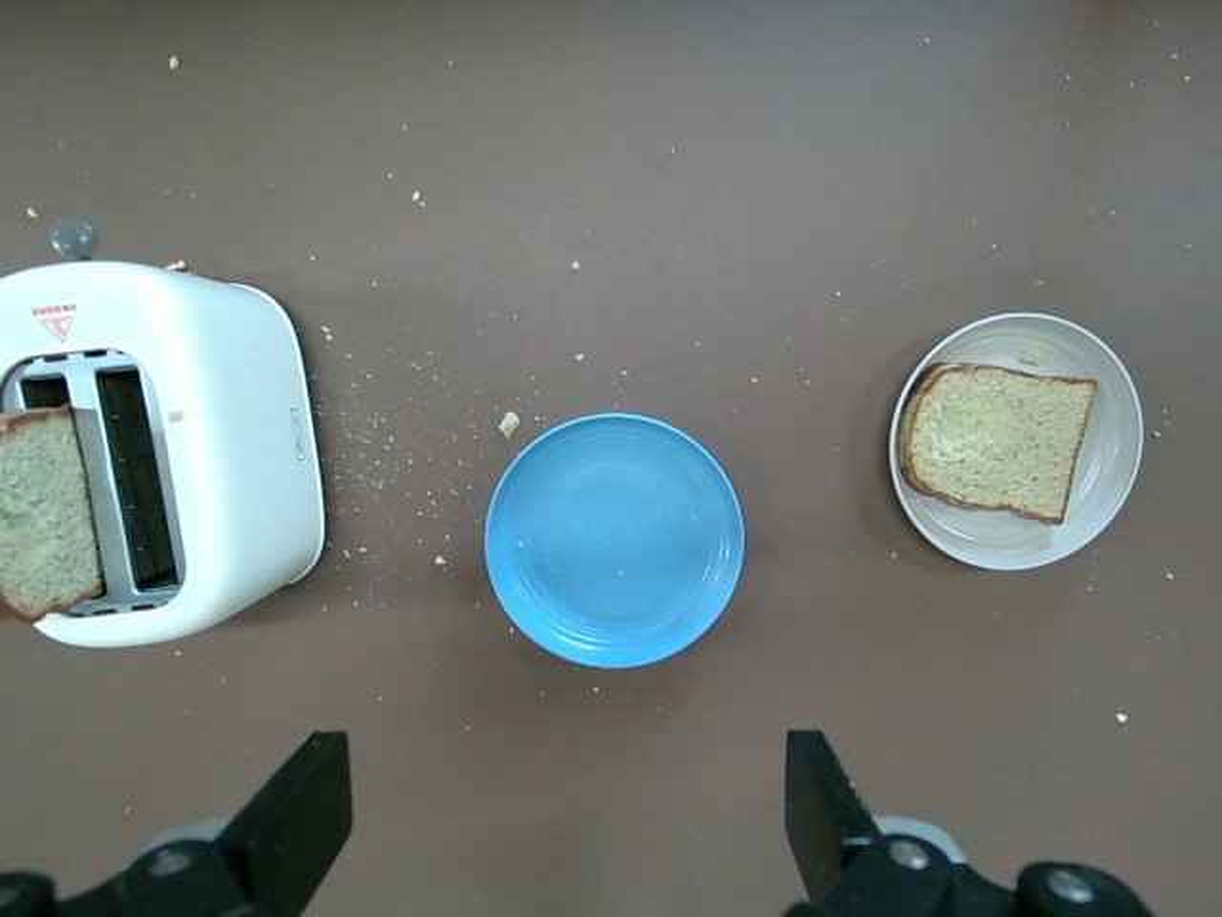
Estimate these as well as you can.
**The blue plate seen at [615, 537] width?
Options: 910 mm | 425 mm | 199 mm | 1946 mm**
199 mm

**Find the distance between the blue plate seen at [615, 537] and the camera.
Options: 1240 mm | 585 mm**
585 mm

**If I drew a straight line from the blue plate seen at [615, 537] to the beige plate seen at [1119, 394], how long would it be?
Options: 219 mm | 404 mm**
404 mm

